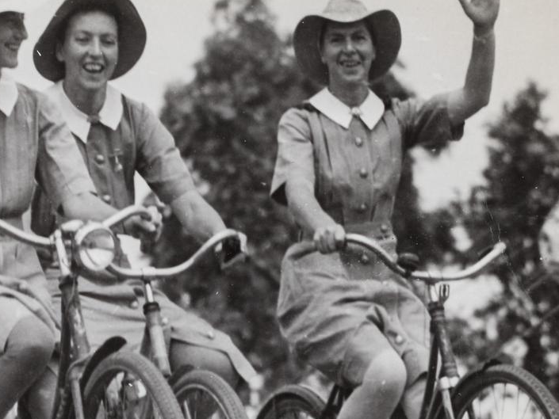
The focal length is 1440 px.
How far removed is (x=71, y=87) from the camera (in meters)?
5.80

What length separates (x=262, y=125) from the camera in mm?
11827

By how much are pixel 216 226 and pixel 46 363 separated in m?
0.86

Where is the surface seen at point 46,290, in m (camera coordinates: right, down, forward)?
(-0.84, 0.29, 5.15)

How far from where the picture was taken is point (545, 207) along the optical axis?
10.4 metres

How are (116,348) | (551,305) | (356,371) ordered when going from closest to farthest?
(116,348), (356,371), (551,305)

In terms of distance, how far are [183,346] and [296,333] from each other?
69 cm

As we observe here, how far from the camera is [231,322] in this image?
11.5m

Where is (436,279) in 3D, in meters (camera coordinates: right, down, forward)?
(0.51, 0.23, 4.72)

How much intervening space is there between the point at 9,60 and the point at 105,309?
984 mm

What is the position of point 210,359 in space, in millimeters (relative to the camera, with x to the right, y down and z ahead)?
(-236, 513, 4938)

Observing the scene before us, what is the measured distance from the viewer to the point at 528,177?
402 inches

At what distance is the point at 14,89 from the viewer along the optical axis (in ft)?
17.2

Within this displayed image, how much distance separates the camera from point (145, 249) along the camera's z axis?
1161 cm

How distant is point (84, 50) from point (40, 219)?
2.31 ft

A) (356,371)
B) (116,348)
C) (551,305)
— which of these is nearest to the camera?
(116,348)

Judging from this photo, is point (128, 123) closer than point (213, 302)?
Yes

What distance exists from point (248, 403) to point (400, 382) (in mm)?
6411

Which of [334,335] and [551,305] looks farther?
[551,305]

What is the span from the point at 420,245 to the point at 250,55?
6.89ft

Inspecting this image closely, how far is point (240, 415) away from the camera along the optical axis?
4030 millimetres

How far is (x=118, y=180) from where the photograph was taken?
576 cm

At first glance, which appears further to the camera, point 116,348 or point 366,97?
point 366,97
